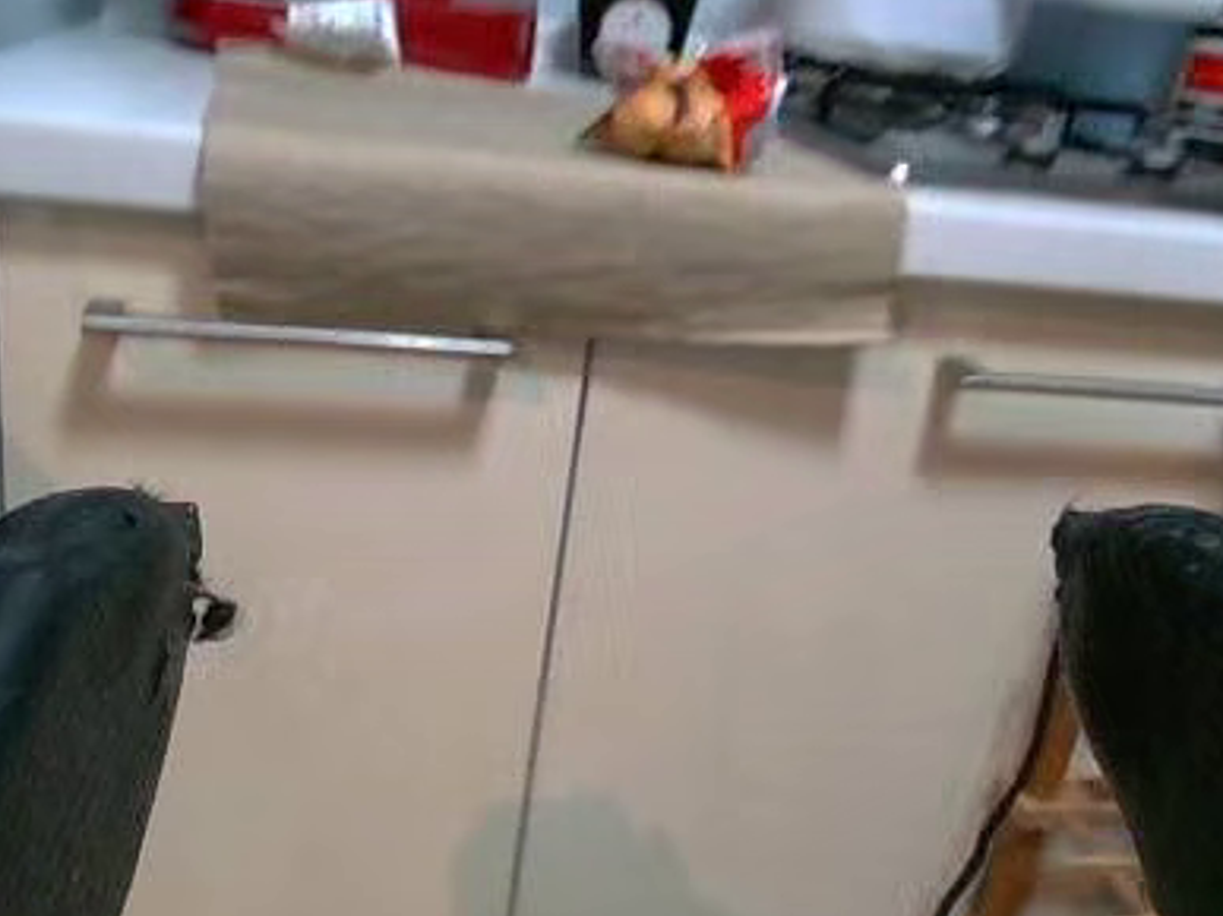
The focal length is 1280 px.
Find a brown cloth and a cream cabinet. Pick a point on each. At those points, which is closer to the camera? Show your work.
Brown cloth: at (538, 206), depth ≈ 58.3 cm
Cream cabinet: at (475, 712), depth ≈ 70.1 cm
Comparison: 58.3 < 70.1
Closer to the camera: brown cloth
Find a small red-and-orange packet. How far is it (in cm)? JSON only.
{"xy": [677, 108], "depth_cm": 60.1}
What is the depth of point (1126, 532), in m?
0.093
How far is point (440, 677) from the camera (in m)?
0.689
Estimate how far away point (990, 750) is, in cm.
76.7
